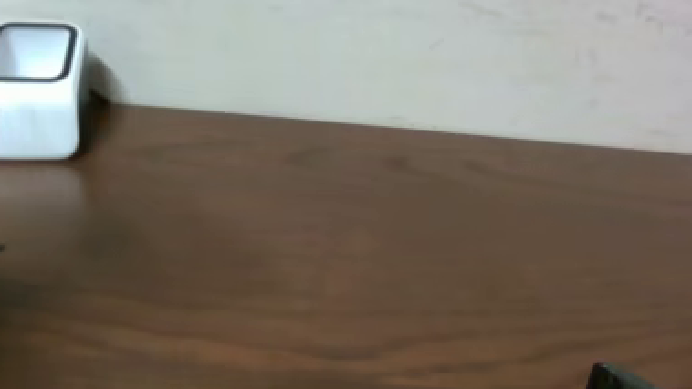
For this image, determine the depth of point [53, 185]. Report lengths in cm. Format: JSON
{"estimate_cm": 44.6}
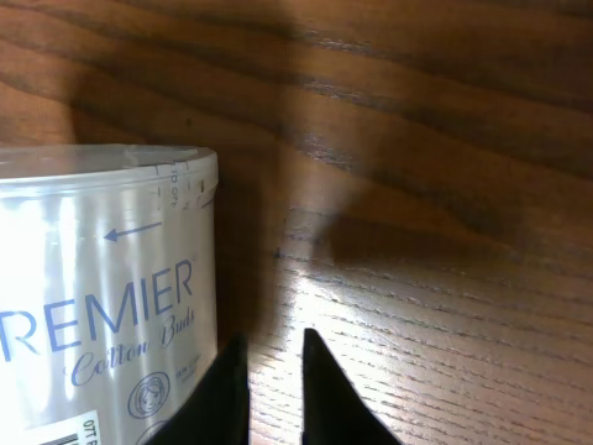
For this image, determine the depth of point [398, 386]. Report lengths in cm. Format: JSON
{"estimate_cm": 12.1}
